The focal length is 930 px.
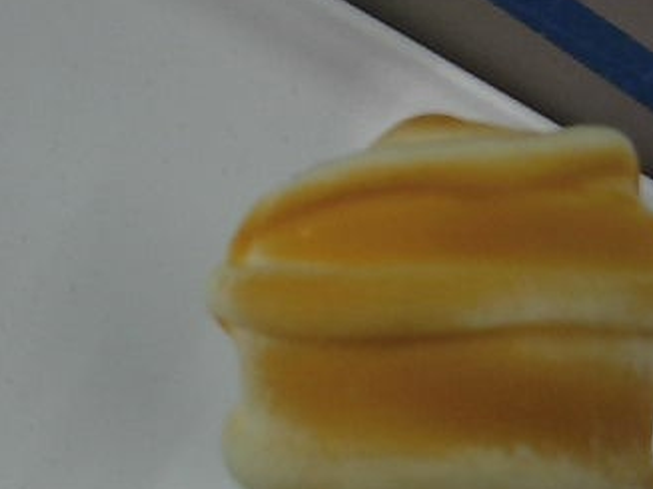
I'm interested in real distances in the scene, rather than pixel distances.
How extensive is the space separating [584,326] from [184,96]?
0.10 m

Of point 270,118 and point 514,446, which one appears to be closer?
point 514,446

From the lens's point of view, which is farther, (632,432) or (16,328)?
(16,328)

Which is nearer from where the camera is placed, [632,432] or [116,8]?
[632,432]

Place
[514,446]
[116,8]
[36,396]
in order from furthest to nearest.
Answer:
[36,396], [116,8], [514,446]

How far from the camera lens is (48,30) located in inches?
7.42

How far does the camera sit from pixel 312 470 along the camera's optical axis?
121mm

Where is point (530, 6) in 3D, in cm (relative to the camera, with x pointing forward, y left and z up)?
(19.1, -4.2, 4.9)

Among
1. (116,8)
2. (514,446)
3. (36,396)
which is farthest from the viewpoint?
(36,396)

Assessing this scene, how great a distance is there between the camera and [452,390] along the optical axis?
120mm

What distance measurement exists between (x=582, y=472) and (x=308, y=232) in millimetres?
49

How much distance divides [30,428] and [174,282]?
48 millimetres

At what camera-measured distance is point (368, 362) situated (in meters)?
0.12

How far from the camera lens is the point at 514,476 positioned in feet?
0.39

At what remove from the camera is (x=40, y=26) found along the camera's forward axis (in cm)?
18.8

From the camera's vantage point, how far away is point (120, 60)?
7.49 inches

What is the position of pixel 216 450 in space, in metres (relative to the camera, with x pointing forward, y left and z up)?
(0.213, 0.025, -0.047)

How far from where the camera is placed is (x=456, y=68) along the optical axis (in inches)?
7.32

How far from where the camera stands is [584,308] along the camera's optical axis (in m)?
0.12

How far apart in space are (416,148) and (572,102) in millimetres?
80

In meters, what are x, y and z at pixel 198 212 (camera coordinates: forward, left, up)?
(0.199, 0.027, 0.007)
